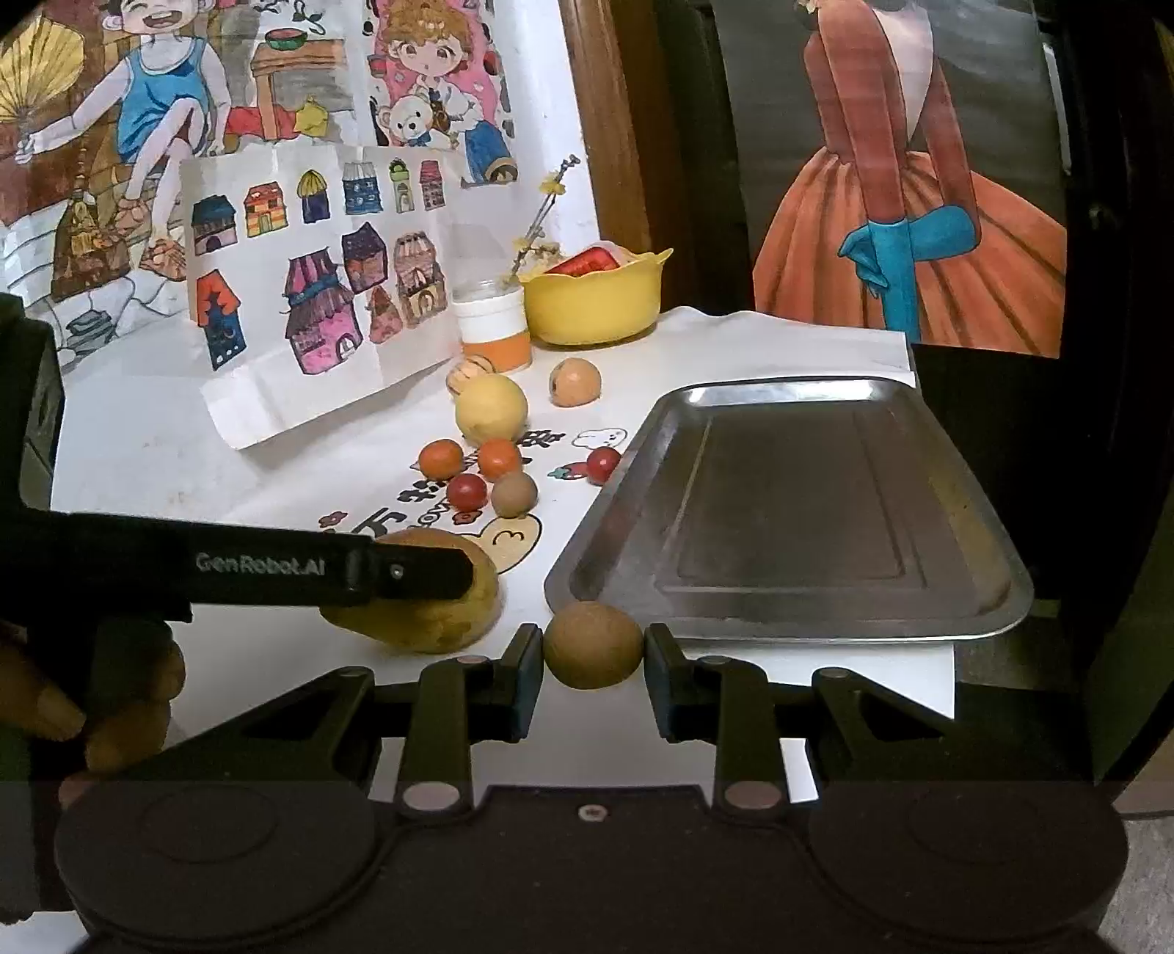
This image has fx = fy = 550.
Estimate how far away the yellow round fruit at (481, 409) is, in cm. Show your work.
Physical span: about 5.6 cm
Edges: (455, 414), (527, 403)
Span in the image = sqrt((527 - 455)^2 + (414 - 403)^2) = 73 px
Distance from the camera = focal length * physical span / span in the image = 550 * 5.6 / 73 = 42.2 cm
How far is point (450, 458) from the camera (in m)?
0.38
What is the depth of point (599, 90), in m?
0.62
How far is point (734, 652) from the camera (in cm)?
20.2
